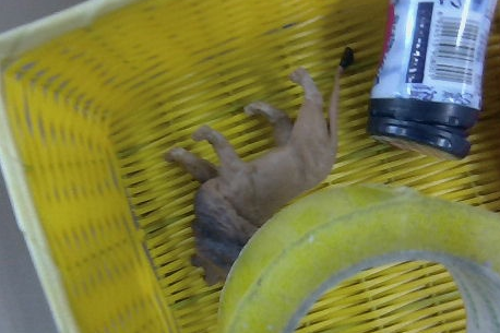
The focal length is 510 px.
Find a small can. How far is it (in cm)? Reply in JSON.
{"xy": [432, 43], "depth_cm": 22.2}
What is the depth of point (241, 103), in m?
0.27
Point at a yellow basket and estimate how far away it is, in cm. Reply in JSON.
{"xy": [56, 252], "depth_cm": 22.4}
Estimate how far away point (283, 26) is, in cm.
26.4
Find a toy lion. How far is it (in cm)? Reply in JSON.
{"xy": [264, 176], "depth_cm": 24.2}
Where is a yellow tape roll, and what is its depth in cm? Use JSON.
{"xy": [372, 306], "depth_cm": 27.6}
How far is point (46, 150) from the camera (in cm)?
23.7
